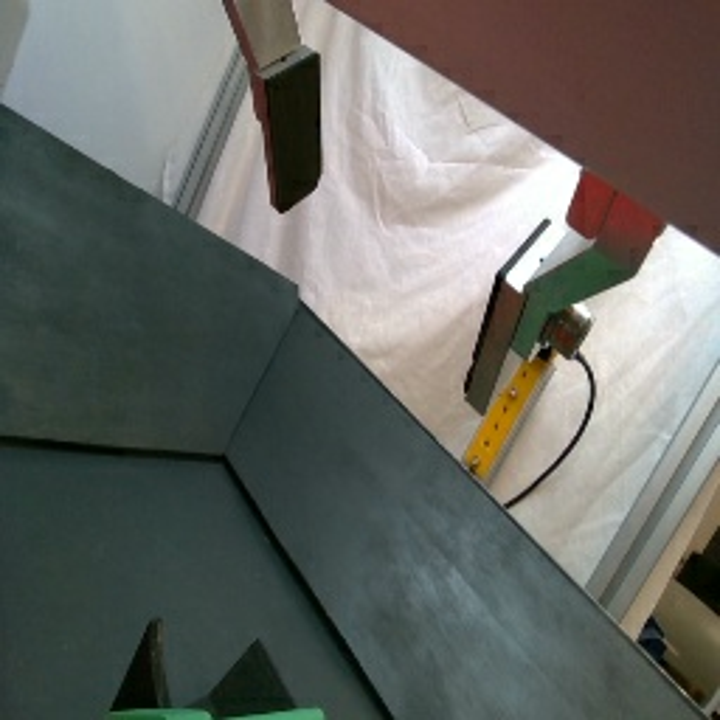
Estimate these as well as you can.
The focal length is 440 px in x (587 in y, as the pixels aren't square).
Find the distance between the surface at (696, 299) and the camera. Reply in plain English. 50 centimetres.
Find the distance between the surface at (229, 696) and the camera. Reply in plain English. 28 centimetres.
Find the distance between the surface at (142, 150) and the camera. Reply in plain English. 93 centimetres.
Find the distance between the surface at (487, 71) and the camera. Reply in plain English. 8 centimetres.
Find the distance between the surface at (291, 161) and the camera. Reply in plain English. 14 centimetres.
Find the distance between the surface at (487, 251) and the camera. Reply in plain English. 62 centimetres.
